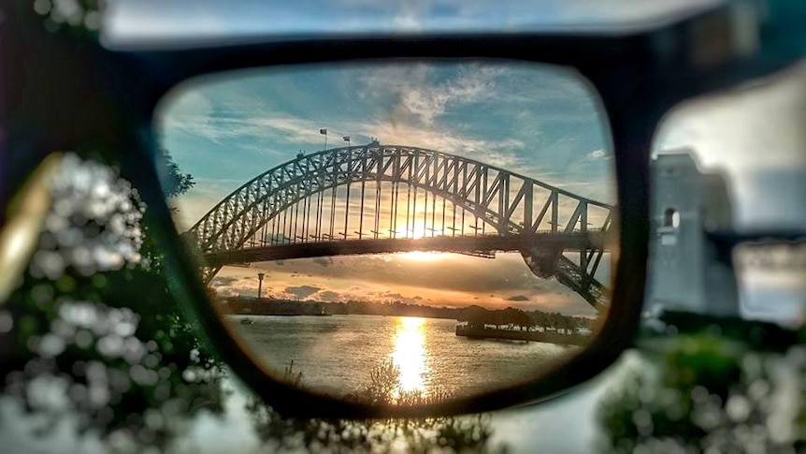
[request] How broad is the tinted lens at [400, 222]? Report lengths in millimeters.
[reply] 53 mm
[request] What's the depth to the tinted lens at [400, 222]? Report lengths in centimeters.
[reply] 10.5 cm
